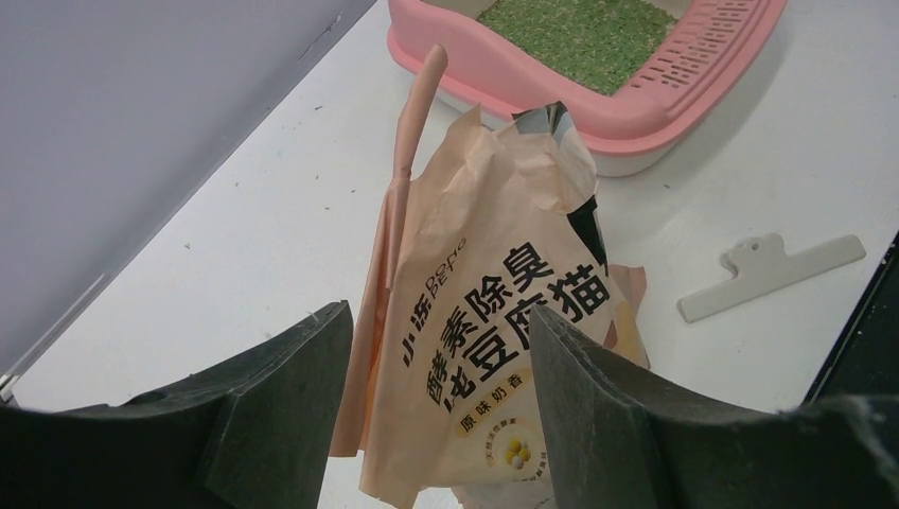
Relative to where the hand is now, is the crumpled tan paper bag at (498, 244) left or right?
right
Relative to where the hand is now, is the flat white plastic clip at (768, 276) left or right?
right
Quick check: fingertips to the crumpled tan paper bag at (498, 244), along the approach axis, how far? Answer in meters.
0.062
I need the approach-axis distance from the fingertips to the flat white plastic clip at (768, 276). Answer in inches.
5.9
